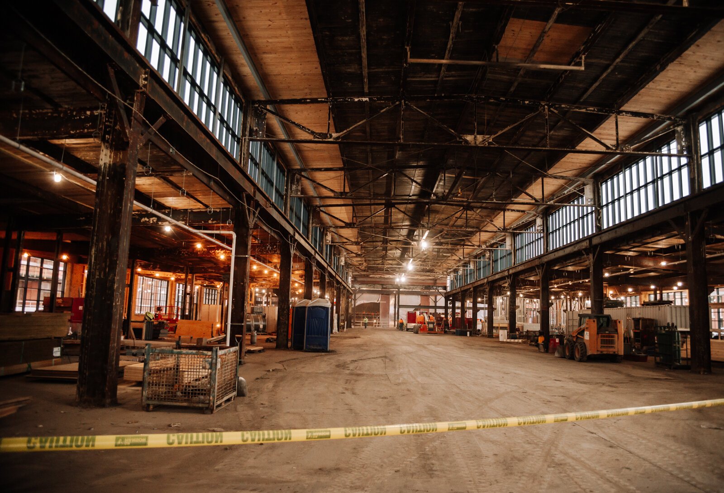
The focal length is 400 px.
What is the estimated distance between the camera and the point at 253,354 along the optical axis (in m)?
16.6

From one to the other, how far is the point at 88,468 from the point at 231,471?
4.89ft

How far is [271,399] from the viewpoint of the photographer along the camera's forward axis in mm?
8016

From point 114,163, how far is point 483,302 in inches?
2015

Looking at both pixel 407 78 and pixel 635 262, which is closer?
pixel 407 78

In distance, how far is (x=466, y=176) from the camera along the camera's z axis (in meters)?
21.6

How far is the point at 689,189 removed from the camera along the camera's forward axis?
15.6 metres

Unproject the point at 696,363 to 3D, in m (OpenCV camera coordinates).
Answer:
(12.32, 4.31, 14.77)

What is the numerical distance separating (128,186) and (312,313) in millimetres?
13246

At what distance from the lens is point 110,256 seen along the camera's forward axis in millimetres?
6949

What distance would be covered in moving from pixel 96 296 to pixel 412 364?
10870mm

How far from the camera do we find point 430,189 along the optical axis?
23.1 metres

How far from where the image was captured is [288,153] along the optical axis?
18641 millimetres

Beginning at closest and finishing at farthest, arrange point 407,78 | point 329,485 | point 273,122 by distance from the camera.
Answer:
point 329,485, point 407,78, point 273,122

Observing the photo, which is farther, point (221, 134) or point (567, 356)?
point (567, 356)

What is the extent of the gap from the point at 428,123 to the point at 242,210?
811 centimetres

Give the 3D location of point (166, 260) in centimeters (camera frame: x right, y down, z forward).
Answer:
(-1229, 88, 2525)

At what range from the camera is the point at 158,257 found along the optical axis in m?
23.7

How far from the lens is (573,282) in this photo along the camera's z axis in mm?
38312

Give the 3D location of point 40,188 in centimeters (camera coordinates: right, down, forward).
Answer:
(-1067, -194, 1330)

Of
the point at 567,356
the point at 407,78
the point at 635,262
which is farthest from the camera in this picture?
the point at 635,262

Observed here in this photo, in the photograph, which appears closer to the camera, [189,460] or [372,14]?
[189,460]

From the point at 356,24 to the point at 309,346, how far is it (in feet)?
44.8
